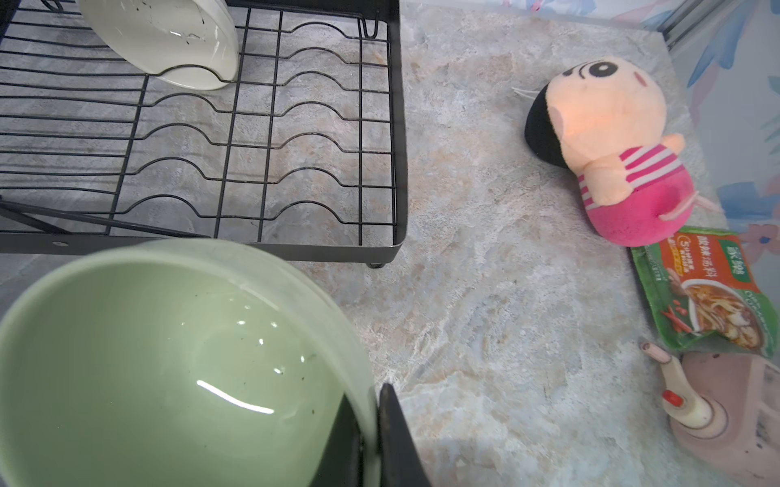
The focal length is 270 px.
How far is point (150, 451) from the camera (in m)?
0.108
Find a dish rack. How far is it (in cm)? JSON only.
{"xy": [269, 163], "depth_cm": 28.5}
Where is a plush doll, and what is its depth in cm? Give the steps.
Location: (597, 115)
Endpoints: (570, 68), (656, 241)
Size in the image = √((656 - 570)² + (241 - 68)²) = 193 px
Physical size ≈ 17.5 cm
Distance = focal length × physical size / size in the image = 270 × 17.5 / 193 = 24.5 cm
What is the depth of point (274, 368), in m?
0.119
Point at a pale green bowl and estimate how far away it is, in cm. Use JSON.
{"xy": [183, 360], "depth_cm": 11.5}
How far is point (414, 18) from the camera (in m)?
0.376
